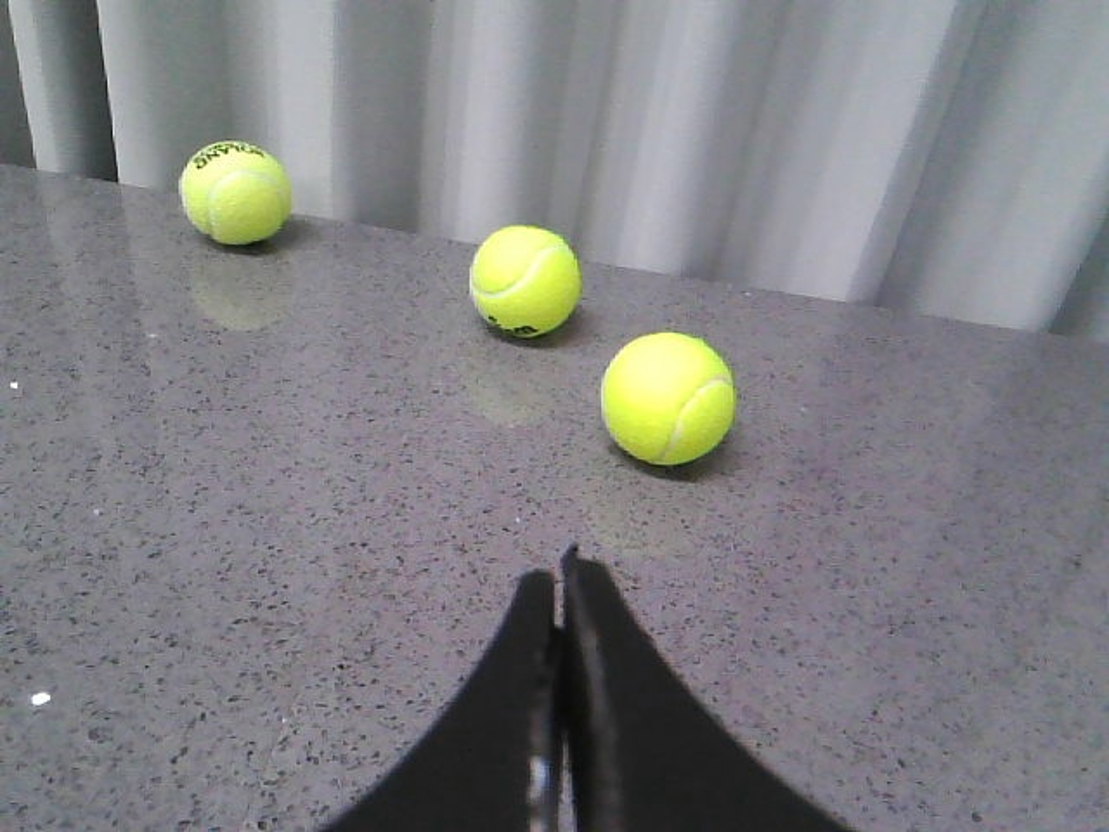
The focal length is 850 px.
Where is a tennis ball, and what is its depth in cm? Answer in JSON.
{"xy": [236, 191], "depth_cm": 53.9}
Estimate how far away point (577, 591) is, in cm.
10.4
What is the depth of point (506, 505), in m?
0.392
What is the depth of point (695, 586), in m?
0.364
